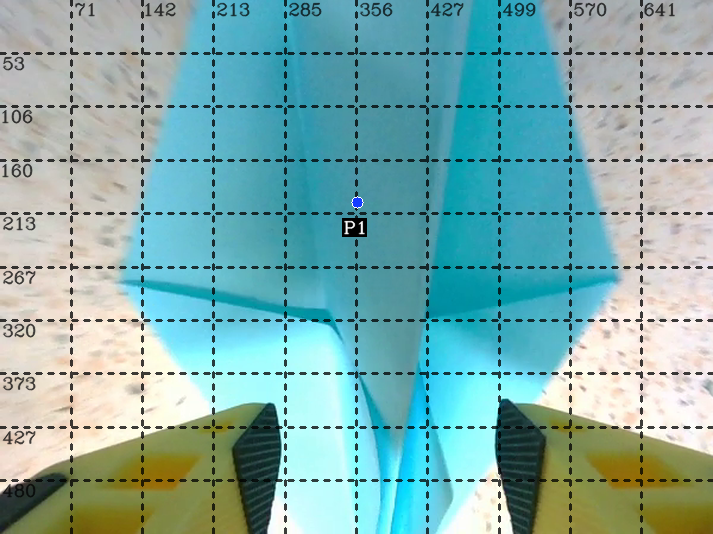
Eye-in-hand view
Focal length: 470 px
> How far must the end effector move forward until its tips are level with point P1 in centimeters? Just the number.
5.0
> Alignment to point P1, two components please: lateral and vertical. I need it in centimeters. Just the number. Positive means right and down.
(-0.8, -2.9)
